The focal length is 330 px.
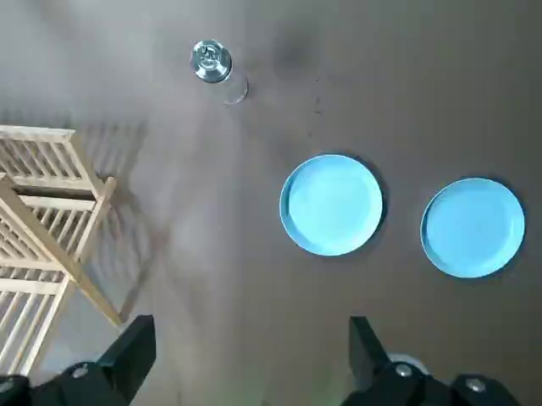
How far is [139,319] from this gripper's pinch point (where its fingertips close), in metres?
0.052

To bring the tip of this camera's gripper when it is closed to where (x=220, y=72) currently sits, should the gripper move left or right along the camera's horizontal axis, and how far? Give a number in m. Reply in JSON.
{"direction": "left", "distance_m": 0.060}

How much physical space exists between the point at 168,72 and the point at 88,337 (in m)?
0.545

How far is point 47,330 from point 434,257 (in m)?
0.642

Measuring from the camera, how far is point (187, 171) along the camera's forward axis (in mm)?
607

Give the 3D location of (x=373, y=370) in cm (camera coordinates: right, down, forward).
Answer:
(3.2, 5.3, 10.4)

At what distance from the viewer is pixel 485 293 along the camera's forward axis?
2.031 feet

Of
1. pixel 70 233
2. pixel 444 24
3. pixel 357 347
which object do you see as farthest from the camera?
pixel 70 233

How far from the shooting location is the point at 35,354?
446 millimetres

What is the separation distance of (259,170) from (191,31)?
10.63 inches

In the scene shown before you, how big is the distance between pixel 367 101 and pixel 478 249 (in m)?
0.343

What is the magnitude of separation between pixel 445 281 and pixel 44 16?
2.870 ft

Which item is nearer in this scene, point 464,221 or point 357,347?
point 357,347

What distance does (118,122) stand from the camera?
59.8 centimetres

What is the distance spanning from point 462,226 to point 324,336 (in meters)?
0.334

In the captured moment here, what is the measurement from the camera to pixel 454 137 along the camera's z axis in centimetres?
58.3

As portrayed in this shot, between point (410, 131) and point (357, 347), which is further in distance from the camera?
point (410, 131)

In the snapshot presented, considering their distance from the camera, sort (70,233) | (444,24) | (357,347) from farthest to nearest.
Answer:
1. (70,233)
2. (444,24)
3. (357,347)

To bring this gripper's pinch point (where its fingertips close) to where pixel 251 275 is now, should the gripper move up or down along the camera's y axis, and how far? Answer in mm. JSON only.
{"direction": "down", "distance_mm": 82}

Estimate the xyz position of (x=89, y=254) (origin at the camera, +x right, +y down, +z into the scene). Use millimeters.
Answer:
(-357, 97, 636)

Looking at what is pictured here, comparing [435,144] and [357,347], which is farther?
[435,144]

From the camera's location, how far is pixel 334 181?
600 millimetres

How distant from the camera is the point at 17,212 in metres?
0.377

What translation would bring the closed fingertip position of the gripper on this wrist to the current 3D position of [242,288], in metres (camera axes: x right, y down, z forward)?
(-0.048, 0.107, 0.479)

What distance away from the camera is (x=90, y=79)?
589 millimetres

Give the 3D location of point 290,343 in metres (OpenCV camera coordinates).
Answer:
(0.035, 0.276, 0.646)

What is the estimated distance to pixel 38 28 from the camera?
1.902ft
